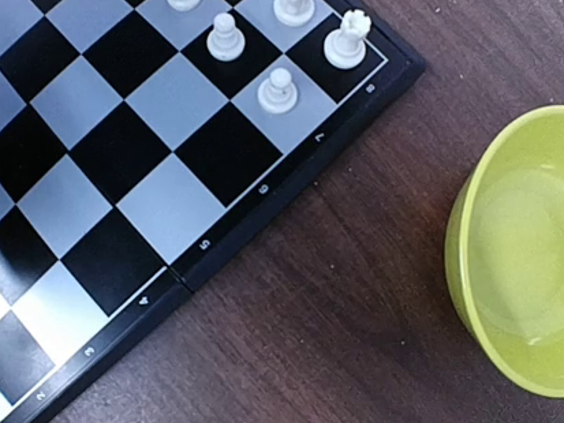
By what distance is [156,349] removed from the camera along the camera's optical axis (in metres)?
0.19

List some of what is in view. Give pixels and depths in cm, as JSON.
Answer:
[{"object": "yellow-green bowl", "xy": [555, 268], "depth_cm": 19.9}]

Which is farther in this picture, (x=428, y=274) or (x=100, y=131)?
(x=428, y=274)

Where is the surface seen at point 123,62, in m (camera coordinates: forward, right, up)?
(0.184, -0.067, 0.064)

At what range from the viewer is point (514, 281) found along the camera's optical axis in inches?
7.83

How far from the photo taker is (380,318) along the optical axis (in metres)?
0.20

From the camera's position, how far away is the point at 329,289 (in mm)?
197

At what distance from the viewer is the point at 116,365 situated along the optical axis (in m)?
0.19

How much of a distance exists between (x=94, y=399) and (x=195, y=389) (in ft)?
0.15

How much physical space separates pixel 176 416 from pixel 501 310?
15.3 centimetres

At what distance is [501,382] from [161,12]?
0.768 ft

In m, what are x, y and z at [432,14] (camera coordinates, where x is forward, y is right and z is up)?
(0.217, 0.079, 0.100)

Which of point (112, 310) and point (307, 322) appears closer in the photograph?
point (112, 310)

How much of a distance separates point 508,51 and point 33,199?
244mm

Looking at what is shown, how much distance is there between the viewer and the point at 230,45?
0.595ft

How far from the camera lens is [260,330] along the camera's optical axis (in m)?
0.19

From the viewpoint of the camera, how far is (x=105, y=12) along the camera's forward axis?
0.609 feet
